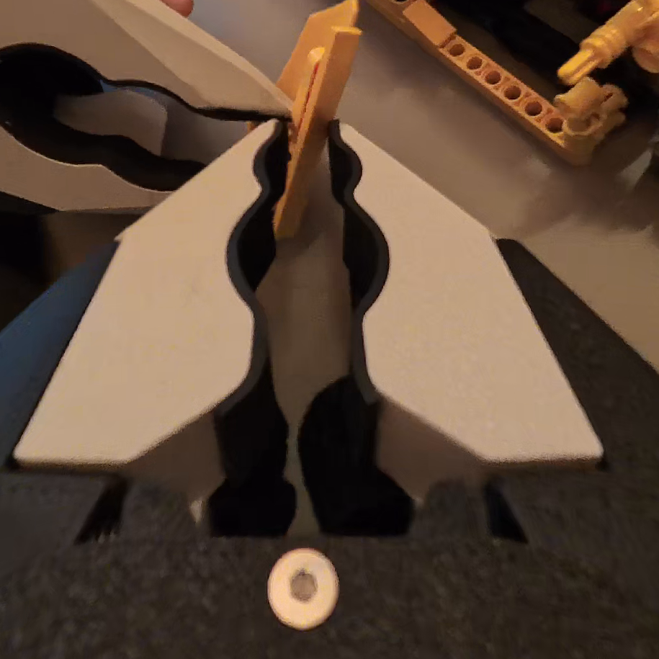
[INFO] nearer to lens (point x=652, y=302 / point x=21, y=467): point x=21, y=467
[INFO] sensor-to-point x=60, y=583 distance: 5.6 centimeters
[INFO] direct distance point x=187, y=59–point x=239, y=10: 9.7 centimeters
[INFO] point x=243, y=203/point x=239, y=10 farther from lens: point x=239, y=10
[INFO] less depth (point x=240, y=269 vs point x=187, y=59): point x=240, y=269
